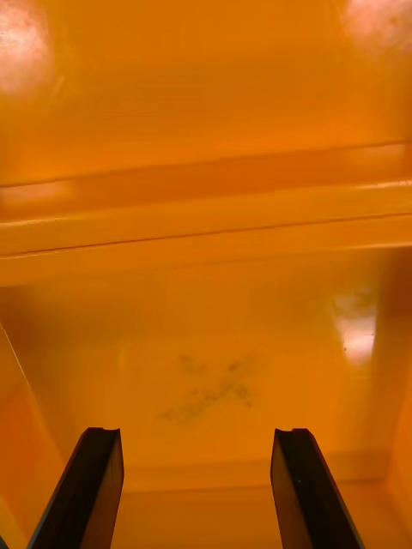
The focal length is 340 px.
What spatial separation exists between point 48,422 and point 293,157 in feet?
0.918

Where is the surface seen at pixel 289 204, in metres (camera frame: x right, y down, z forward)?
(0.037, -0.028, 0.138)

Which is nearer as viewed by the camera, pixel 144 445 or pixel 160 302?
pixel 160 302

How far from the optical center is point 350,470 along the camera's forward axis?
317 mm

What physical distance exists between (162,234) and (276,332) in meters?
0.138

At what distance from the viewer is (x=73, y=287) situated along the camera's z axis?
0.747 feet

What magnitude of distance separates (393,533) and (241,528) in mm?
130

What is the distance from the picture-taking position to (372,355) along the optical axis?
10.09 inches

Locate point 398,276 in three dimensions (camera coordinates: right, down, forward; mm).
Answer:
(135, 2, 226)

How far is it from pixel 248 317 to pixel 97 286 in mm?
106

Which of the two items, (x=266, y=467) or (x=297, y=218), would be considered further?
(x=266, y=467)

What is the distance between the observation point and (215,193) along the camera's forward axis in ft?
0.467

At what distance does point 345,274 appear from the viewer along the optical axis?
0.225m

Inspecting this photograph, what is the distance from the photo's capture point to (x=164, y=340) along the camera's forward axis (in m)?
0.247

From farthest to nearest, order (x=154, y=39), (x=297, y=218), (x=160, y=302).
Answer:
(x=160, y=302) > (x=154, y=39) > (x=297, y=218)

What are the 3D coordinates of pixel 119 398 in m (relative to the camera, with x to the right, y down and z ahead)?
(-0.064, 0.100, 0.273)

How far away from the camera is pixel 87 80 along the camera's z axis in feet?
0.567

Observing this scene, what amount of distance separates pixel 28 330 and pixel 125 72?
18.2cm

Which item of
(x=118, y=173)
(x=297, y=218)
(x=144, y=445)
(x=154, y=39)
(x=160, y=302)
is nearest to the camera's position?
(x=297, y=218)

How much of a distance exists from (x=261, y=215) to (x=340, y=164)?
0.203 ft

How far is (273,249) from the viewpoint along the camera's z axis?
0.480ft

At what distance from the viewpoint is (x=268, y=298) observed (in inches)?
9.16

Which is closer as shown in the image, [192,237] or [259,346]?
[192,237]
